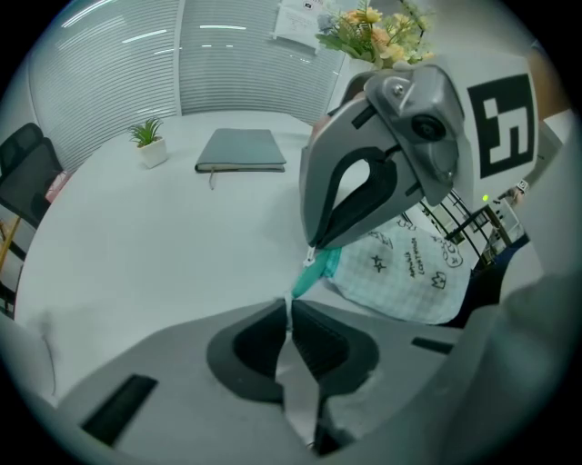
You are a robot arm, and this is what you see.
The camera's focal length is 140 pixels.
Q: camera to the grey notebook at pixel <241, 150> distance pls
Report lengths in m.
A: about 0.224 meters
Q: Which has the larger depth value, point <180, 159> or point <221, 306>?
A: point <180, 159>
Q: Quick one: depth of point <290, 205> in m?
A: about 0.180 meters
